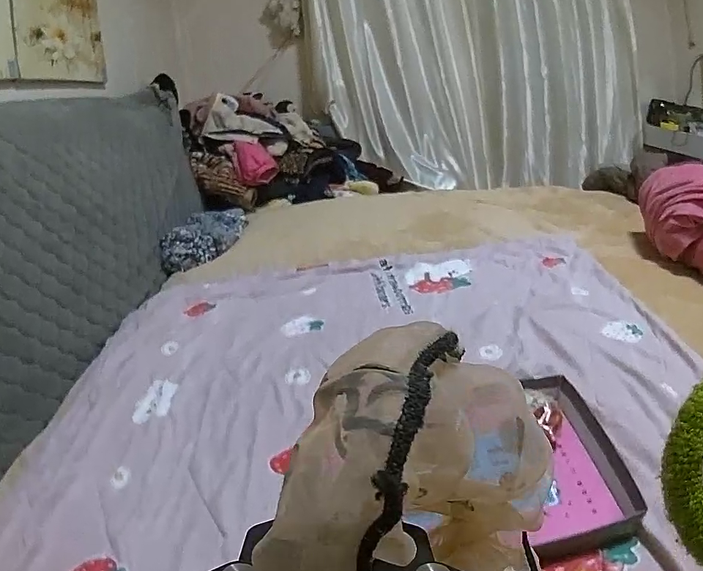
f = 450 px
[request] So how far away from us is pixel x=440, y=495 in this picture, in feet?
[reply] 0.3 ft
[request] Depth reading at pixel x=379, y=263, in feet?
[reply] 3.2 ft
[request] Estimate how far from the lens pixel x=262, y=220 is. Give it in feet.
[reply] 5.3 ft
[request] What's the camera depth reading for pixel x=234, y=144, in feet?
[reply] 6.0 ft
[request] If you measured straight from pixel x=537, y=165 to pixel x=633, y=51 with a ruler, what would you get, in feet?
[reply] 4.1 ft
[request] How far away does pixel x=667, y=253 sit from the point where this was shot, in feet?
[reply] 2.9 ft
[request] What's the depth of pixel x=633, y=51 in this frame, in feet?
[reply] 8.0 ft
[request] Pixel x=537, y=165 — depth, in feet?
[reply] 8.8 ft
